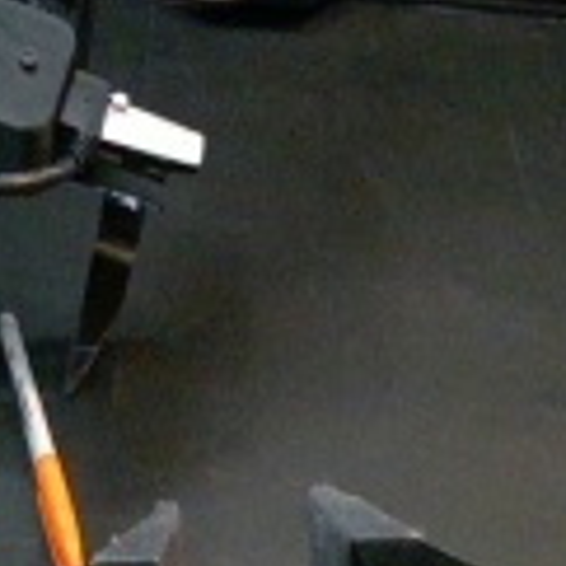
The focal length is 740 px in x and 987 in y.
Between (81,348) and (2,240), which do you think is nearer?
(81,348)

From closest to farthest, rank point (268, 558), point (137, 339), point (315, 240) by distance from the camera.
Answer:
point (268, 558)
point (137, 339)
point (315, 240)

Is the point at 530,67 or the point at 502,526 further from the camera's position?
the point at 530,67

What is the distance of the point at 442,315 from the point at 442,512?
113 millimetres

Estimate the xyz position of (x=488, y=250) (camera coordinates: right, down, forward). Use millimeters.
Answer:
(136, -15, 506)

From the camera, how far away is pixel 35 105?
0.294 m

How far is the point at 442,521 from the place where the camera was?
14.87 inches

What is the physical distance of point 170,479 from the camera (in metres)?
0.372

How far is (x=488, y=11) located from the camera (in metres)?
0.701

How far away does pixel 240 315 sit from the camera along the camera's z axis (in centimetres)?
44.5

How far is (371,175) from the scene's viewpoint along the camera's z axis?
1.770ft

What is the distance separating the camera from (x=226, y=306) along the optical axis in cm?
44.9

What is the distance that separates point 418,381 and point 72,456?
19.9 centimetres

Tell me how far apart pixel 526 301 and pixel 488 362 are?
0.055 metres

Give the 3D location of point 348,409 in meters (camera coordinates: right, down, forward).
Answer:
(0.036, 0.053, 0.413)

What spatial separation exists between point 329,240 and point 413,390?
0.341ft

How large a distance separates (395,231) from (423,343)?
3.10 inches

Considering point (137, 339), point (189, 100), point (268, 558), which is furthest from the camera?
point (189, 100)

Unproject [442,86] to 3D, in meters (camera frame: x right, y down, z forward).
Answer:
(0.126, -0.116, 0.619)

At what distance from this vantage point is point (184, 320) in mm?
438

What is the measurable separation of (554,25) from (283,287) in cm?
37.6

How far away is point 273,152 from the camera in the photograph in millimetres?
543

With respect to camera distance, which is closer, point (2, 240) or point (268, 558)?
point (268, 558)
